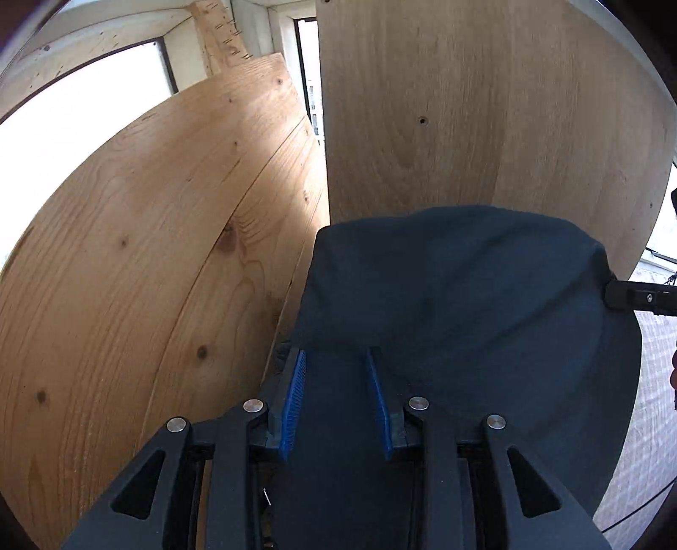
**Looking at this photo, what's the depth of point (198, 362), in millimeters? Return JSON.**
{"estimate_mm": 130}

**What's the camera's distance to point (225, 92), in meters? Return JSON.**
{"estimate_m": 0.140}

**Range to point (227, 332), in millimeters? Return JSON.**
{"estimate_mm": 157}

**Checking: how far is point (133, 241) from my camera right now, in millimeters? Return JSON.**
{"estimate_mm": 92}

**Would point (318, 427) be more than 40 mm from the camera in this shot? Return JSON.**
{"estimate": true}

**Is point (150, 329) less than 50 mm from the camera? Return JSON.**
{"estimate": false}

